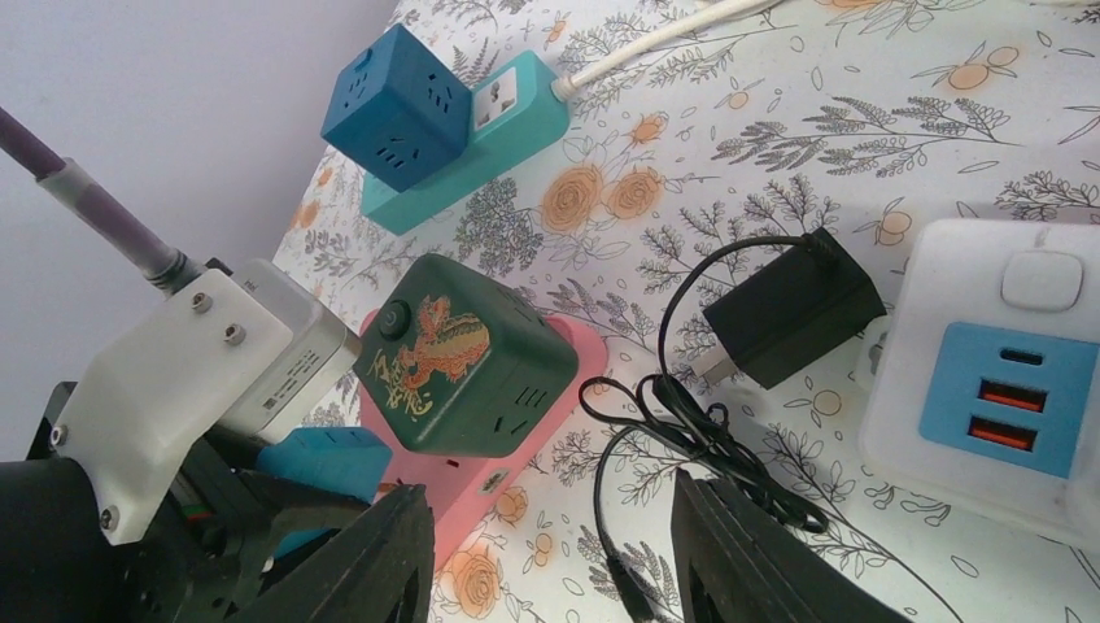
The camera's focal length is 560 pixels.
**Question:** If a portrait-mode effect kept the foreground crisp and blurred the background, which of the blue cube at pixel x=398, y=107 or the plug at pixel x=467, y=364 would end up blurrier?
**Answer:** The blue cube.

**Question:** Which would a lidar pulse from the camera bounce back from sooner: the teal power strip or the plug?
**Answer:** The plug.

